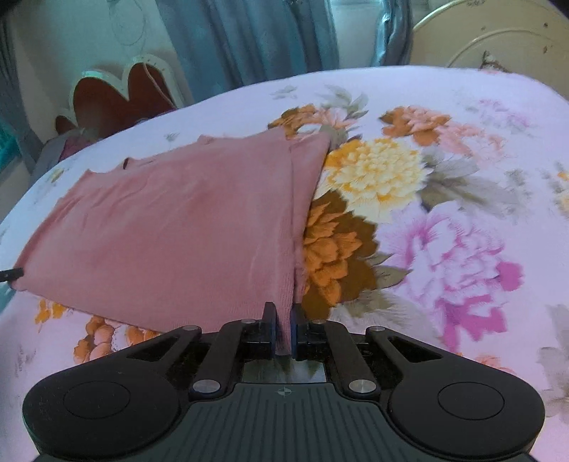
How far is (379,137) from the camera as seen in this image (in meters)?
0.271

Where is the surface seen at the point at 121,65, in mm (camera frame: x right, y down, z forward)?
(-1060, -1171, 1164)

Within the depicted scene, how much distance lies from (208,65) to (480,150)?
54.22 inches

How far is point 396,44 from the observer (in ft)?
2.777

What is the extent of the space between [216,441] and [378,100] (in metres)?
0.418

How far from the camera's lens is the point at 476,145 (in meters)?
0.226

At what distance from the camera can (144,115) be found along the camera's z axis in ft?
4.638

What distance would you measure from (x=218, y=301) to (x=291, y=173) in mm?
145

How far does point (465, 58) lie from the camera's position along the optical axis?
0.809 meters

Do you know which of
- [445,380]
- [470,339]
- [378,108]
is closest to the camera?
[445,380]

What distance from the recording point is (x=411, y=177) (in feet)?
0.711

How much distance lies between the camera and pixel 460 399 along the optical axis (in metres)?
0.045

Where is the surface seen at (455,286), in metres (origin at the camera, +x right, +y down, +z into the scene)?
(0.111, 0.026, 0.144)

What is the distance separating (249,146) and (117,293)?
202mm

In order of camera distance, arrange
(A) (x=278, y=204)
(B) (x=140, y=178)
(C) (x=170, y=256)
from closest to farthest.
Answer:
(C) (x=170, y=256) < (A) (x=278, y=204) < (B) (x=140, y=178)

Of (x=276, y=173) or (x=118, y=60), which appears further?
(x=118, y=60)

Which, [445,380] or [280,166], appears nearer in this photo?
[445,380]

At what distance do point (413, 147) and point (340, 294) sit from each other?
189 millimetres

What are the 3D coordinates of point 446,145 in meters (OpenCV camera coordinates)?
(0.178, -0.111, 0.237)

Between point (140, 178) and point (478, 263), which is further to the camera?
point (140, 178)

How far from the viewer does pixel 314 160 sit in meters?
0.256

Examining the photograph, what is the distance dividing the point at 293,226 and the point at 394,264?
0.082m

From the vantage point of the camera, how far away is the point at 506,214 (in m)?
0.163
